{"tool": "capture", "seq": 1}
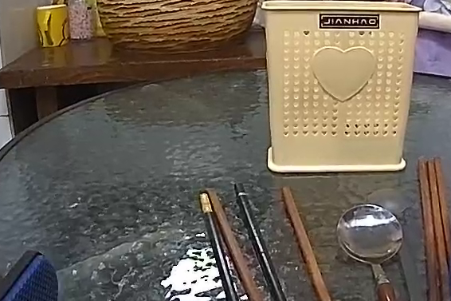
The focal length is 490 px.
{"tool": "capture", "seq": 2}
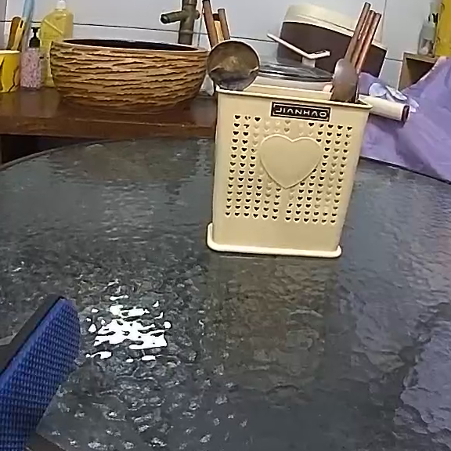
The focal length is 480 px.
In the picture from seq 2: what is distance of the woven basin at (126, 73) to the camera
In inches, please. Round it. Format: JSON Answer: {"estimate_in": 37}
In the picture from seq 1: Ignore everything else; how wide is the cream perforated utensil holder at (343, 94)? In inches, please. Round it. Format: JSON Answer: {"estimate_in": 5}
